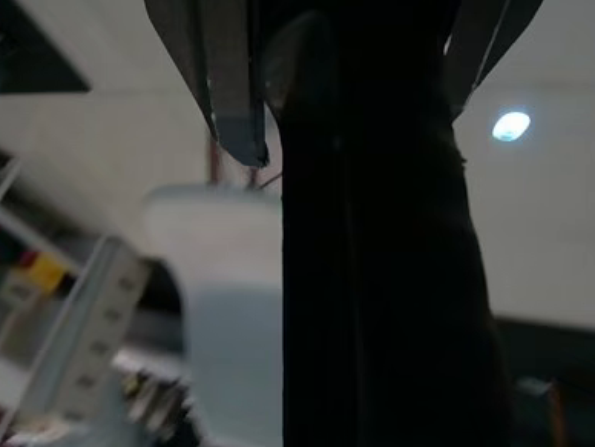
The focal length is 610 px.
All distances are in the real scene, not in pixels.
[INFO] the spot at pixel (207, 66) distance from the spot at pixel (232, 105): 0.9cm
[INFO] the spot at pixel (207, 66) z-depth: 7.2cm
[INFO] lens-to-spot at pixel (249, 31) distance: 6.8cm
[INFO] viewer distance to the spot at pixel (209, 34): 6.8cm
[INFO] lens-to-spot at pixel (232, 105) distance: 8.1cm
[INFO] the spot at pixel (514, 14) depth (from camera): 7.4cm
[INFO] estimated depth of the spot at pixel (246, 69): 7.2cm
